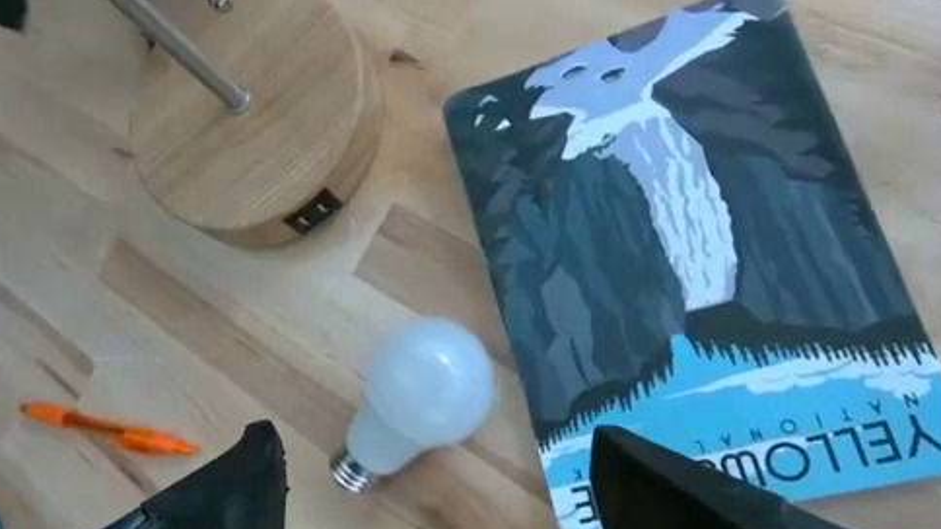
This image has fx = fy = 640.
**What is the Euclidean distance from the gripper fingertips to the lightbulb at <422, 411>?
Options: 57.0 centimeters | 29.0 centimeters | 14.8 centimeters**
14.8 centimeters

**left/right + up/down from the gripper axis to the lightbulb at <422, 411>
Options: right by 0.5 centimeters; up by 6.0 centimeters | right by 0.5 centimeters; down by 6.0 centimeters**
right by 0.5 centimeters; down by 6.0 centimeters

